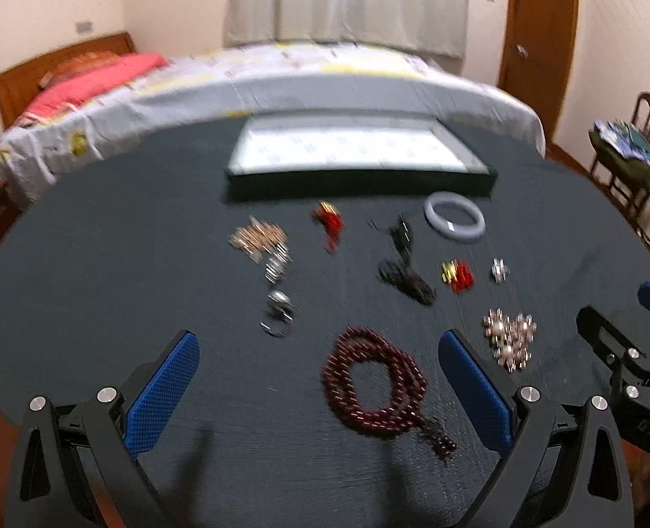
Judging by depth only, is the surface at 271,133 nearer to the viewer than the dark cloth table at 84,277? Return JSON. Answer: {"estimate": false}
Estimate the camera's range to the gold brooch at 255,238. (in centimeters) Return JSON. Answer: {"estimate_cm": 25.6}
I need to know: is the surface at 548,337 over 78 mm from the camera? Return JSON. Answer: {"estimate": true}
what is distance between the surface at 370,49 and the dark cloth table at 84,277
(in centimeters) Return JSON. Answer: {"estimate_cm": 174.0}
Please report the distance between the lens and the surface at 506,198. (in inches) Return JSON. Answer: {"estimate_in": 12.8}
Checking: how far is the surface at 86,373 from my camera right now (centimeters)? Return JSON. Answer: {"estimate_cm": 15.1}
